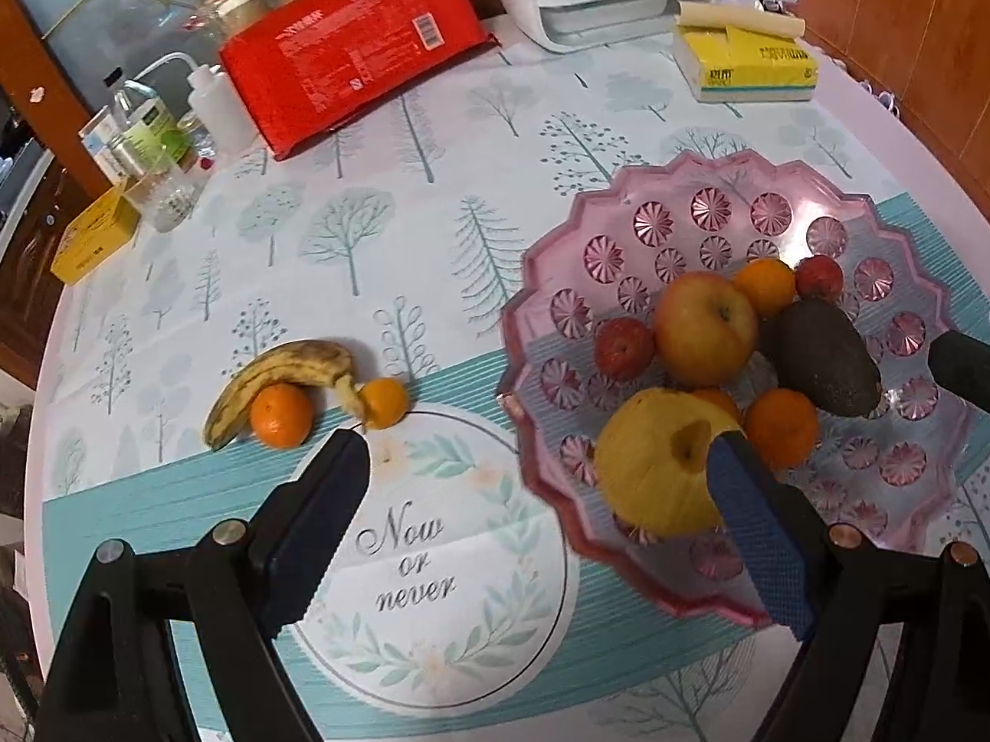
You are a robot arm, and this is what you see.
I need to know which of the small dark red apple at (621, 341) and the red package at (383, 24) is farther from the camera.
the red package
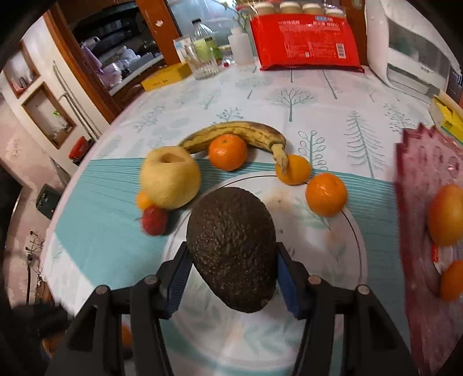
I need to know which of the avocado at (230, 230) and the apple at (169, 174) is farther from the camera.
the apple
